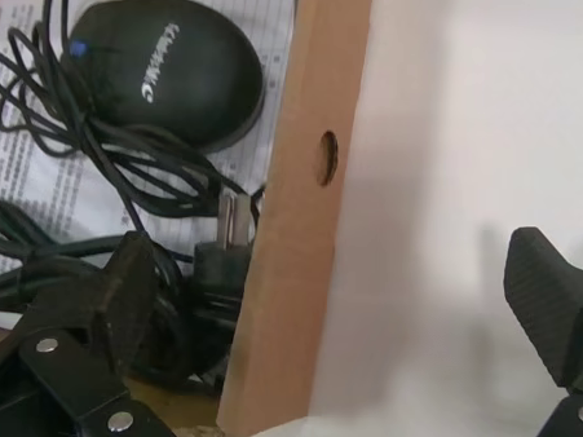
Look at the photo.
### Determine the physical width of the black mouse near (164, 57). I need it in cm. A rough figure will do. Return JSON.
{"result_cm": 5}

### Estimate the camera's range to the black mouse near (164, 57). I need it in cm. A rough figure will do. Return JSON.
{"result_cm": 20}

